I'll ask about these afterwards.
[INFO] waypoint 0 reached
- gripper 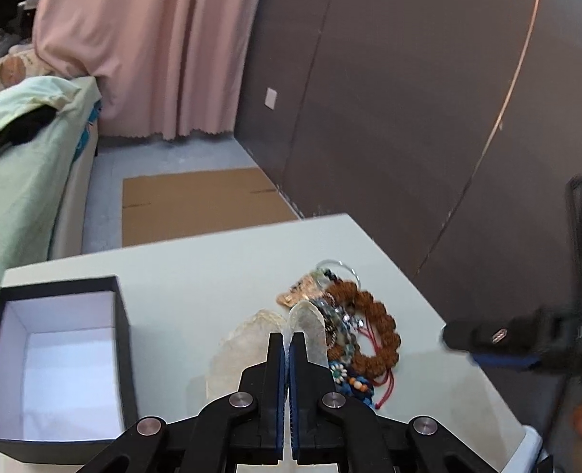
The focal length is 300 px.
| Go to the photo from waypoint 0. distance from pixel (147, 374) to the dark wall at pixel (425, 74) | 79.0 cm |
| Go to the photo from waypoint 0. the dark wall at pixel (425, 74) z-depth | 59.8 cm |
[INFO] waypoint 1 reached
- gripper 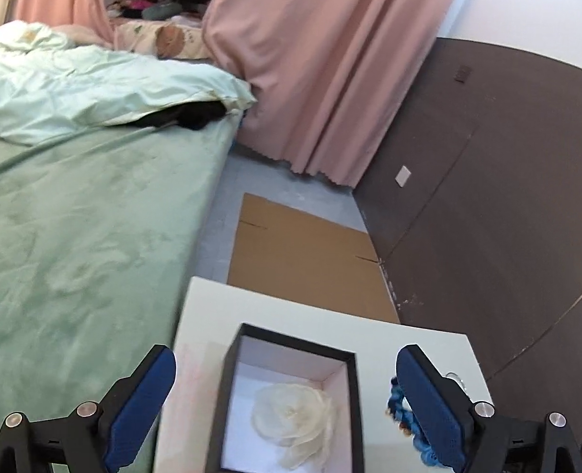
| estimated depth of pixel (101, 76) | 65.0 cm |
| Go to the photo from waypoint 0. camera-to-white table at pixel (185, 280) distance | 26.0 cm |
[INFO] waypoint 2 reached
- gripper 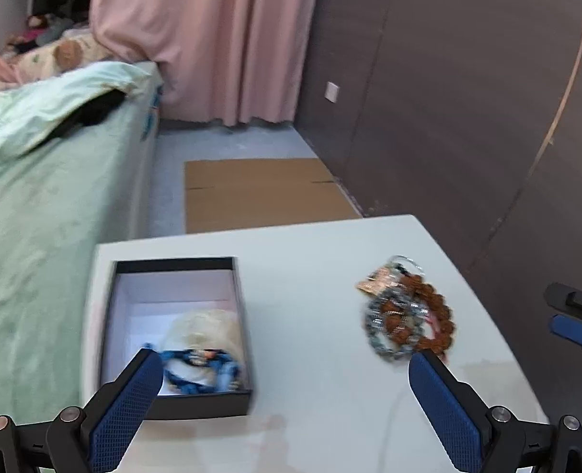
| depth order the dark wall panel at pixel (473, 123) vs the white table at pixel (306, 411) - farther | the dark wall panel |
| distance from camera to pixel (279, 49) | 135.6 cm |
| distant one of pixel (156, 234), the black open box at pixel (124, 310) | pixel (156, 234) |
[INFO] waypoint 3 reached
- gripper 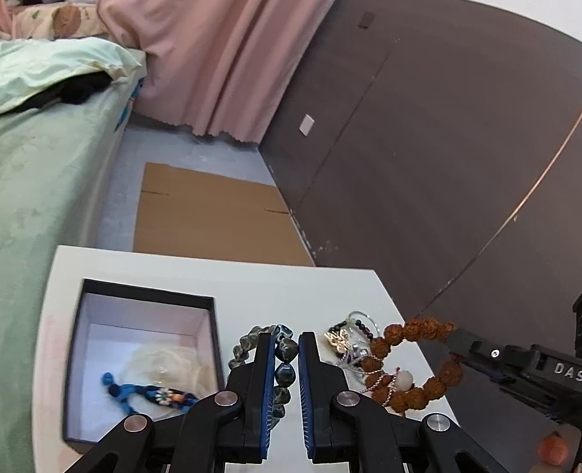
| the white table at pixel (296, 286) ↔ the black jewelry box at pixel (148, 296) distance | 19.7 cm |
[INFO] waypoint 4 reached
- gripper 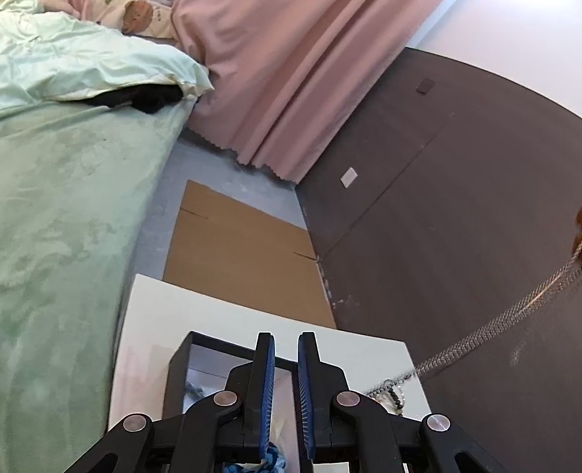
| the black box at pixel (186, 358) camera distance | 18.2 cm |
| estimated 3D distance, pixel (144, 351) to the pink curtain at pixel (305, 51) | 150.6 cm |
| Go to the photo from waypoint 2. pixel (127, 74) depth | 63.5 cm |
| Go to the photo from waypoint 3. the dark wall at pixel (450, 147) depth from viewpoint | 71.8 cm |
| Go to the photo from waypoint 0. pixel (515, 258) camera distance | 47.4 cm |
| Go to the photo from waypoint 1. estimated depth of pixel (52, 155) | 36.5 cm |
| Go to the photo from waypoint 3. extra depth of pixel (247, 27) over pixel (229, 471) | 104.0 cm |
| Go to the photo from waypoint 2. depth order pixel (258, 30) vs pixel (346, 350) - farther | pixel (258, 30) |
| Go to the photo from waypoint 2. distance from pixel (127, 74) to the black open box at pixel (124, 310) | 73.1 cm |
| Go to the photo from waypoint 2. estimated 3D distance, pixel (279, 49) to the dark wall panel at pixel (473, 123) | 114.7 cm |
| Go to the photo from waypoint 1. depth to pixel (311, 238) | 128.8 cm |
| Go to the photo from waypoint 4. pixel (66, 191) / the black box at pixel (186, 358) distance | 27.0 cm |
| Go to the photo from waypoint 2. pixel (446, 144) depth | 72.8 cm |
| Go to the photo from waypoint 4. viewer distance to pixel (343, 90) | 144.6 cm |
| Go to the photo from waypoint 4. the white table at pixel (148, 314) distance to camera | 24.9 cm |
